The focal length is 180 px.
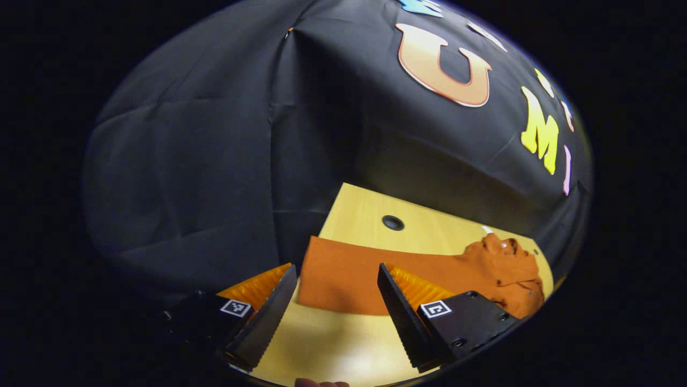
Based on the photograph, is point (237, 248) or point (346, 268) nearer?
point (346, 268)

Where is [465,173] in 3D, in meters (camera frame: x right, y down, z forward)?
(0.323, -0.072, 0.360)

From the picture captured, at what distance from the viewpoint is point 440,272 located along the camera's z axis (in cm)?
22.2

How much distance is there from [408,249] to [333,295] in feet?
0.550

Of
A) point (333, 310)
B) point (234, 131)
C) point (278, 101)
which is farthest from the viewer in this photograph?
point (278, 101)

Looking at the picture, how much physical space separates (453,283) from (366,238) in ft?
0.580

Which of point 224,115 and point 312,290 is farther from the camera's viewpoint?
point 224,115

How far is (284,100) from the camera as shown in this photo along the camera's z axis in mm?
318

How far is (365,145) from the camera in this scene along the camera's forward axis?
39.4 centimetres

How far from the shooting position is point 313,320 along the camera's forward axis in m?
0.126

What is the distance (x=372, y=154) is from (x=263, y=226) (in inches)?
13.80

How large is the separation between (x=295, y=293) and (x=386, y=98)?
0.417 meters

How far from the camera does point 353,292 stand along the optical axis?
0.557 feet

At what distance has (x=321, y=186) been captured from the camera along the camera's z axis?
48.3 cm

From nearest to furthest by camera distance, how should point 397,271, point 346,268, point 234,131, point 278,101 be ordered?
point 397,271
point 346,268
point 234,131
point 278,101

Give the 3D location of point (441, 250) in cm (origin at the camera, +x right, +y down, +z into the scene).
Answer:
(19.5, 11.8, 28.1)

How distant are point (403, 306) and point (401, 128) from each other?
376 millimetres

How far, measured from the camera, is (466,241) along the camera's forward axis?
12.96 inches

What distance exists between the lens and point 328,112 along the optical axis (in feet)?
1.179

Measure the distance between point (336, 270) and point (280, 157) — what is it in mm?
341

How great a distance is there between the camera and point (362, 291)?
173 millimetres

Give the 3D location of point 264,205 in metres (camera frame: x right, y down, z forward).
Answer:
(-0.193, 0.021, 0.396)
